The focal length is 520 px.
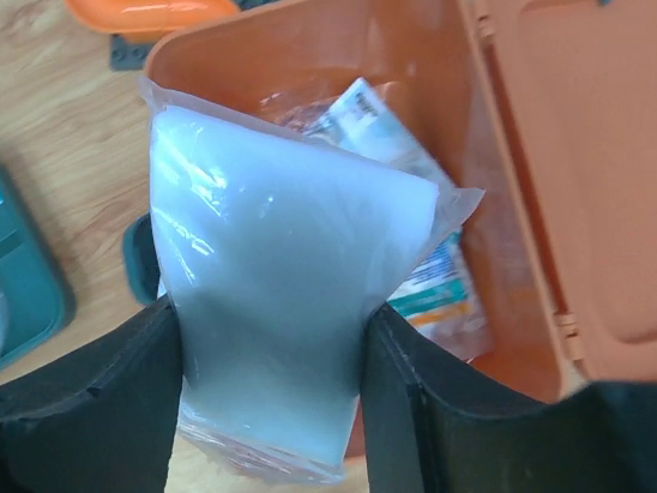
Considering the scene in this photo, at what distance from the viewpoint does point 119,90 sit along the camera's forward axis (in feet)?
1.232

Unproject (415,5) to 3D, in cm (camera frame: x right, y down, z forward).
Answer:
(4.4, -12.3, 26.4)

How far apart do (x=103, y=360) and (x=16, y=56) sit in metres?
0.394

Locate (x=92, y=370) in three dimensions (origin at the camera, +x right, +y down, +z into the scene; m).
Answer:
(-0.041, 0.022, 0.086)

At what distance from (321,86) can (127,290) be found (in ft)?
0.653

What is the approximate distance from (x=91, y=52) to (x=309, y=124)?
0.186 meters

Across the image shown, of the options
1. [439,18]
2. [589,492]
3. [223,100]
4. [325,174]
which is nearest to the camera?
[589,492]

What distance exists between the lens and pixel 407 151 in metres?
0.327

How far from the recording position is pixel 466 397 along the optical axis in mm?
75

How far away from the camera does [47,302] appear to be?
0.362 m

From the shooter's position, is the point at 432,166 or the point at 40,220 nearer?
the point at 432,166

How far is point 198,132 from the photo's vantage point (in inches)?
4.60

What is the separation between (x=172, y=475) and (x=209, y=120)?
31.3cm

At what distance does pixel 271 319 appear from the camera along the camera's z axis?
0.432 feet

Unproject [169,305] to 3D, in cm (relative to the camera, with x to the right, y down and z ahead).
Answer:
(-4.1, 1.5, 12.9)

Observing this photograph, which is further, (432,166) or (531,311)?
(432,166)

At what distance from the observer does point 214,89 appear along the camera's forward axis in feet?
0.968

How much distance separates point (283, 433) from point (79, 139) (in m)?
0.315

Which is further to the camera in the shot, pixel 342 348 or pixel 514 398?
pixel 342 348

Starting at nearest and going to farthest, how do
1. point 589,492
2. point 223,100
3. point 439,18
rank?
point 589,492, point 439,18, point 223,100

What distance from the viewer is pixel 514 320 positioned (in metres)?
0.270

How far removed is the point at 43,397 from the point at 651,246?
280 millimetres

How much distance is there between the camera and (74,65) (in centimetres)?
37.9
